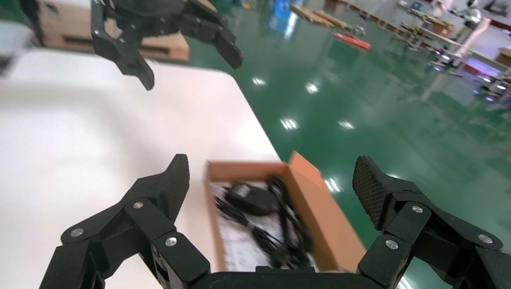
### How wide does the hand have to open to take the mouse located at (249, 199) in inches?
My estimate is 2.1 inches.

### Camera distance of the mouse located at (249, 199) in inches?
Roughly 19.1 inches.

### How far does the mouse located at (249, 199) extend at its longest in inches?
Around 4.0 inches long.

